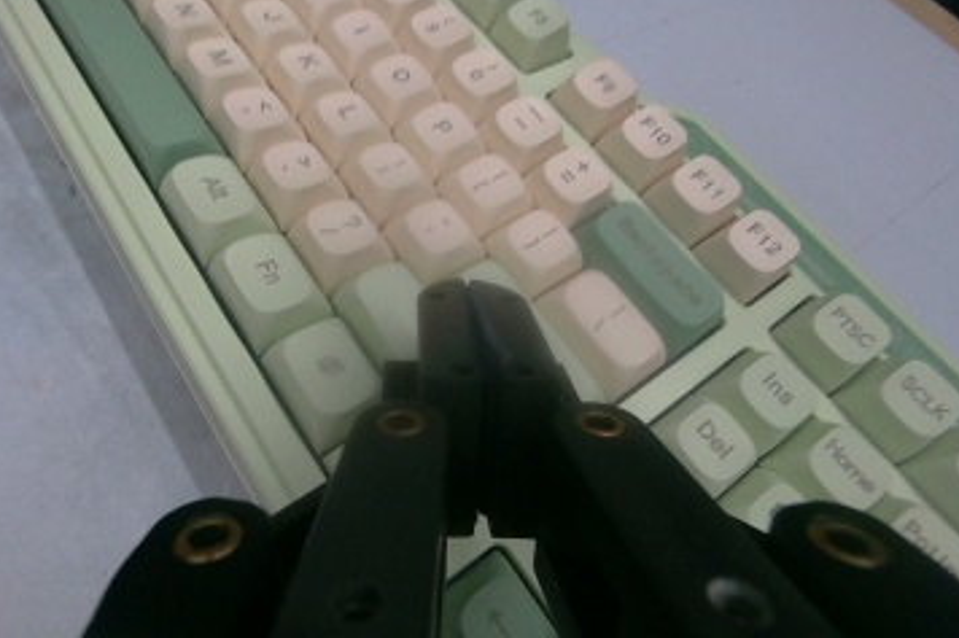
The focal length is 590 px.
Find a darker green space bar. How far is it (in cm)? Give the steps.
Location: (157, 119)
Edge pixels: (94, 93), (157, 55)
Size in pixels = sqrt((157 - 94)**2 + (93 - 55)**2) = 74 px
Real size ~ 1.7 cm
Depth = focal length * real size / size in pixels = 590 * 1.7 / 74 = 13.6 cm
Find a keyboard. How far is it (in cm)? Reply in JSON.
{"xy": [338, 146], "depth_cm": 13.6}
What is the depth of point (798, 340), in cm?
13.1
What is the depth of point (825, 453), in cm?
11.5
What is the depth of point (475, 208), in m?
0.134
